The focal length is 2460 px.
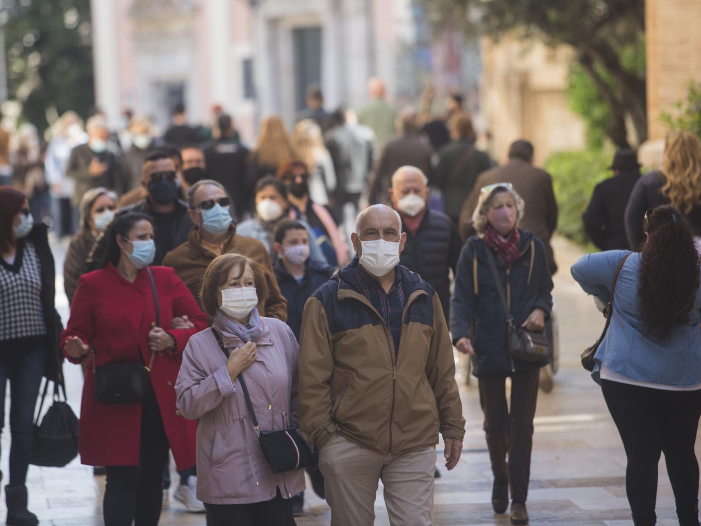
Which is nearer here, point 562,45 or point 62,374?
point 62,374

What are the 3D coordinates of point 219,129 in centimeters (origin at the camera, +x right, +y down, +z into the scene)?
(-145, -148, 2733)

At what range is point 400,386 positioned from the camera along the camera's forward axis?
32.1 feet

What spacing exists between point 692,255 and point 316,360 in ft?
7.15

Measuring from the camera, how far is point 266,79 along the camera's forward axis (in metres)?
68.1

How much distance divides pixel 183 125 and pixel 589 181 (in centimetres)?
571

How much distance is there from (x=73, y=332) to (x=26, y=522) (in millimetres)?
2074

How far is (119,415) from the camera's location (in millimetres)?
11742

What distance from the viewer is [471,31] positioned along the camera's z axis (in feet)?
132

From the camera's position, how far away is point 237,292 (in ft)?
33.2

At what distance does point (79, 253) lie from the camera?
15516mm

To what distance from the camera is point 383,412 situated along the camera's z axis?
32.0 ft

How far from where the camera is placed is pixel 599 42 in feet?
124

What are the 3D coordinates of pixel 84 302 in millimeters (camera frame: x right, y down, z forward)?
(-1271, 187, 11758)

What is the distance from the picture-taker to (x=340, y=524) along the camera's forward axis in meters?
9.87

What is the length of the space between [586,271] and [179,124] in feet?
77.0

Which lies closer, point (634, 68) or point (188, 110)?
point (634, 68)

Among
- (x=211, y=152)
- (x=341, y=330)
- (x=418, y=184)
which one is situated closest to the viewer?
(x=341, y=330)

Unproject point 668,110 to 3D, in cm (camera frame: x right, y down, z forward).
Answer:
(373, -179, 2888)

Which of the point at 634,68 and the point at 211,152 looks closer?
the point at 211,152

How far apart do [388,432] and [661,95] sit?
19.9m

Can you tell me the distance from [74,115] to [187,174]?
2221 cm

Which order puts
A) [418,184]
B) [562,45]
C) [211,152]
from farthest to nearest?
[562,45] → [211,152] → [418,184]
